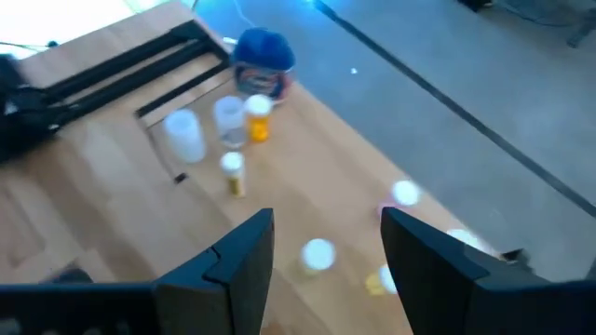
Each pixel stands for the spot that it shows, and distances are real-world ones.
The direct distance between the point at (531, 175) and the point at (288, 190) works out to one hundred eighty-three centimetres.
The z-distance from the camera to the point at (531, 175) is one hundred sixty-six centimetres.
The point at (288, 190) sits thirty-five centimetres from the camera.
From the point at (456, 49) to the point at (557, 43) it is eighty-eight centimetres.
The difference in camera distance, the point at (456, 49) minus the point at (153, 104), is one hundred seventy-four centimetres.
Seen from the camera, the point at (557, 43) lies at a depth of two hundred twenty-six centimetres.
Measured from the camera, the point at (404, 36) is two hundred seven centimetres away.
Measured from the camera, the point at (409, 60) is one hundred ninety-seven centimetres away.
